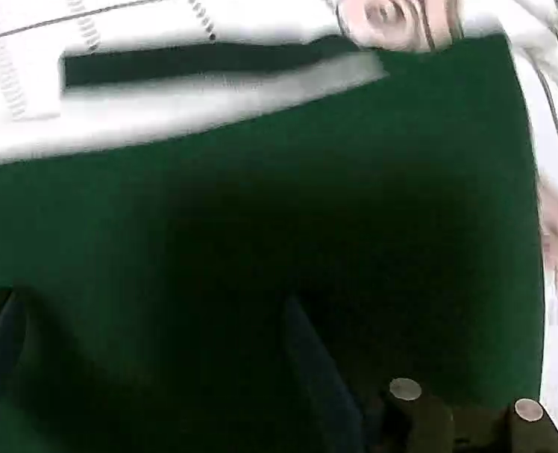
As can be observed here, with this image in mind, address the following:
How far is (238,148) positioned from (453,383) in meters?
0.078

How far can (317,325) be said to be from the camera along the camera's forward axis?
94 mm

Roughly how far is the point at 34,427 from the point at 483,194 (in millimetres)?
131

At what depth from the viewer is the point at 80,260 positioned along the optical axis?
4.22 inches

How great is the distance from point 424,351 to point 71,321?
8.7cm

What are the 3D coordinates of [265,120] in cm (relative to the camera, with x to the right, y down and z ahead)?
(-0.3, -2.5, 10.7)

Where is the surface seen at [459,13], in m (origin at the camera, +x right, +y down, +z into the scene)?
(0.055, -0.056, 0.114)

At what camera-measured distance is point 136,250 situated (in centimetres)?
10.7

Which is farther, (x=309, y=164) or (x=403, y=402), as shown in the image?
(x=309, y=164)

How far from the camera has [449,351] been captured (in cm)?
10.2

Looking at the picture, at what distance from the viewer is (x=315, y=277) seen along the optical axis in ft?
0.345

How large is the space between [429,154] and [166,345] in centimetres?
7.7

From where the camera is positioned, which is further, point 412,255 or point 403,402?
point 412,255

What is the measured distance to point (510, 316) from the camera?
103 mm

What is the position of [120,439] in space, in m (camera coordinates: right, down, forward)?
(-0.037, 0.057, 0.106)

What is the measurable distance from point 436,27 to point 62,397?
0.466ft

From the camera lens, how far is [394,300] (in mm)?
104

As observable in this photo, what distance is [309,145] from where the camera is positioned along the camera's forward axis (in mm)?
106

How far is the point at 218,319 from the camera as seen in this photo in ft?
0.349

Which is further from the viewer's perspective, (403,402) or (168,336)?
(168,336)

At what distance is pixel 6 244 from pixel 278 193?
0.241ft
